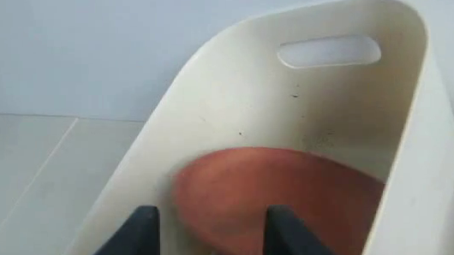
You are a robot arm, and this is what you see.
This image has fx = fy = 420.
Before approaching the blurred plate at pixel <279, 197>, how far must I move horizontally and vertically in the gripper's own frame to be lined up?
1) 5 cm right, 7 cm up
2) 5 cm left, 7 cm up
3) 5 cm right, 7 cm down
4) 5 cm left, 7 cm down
3
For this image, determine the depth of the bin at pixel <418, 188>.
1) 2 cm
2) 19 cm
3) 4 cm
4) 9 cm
2
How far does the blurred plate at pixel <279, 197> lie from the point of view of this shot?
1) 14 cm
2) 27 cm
2
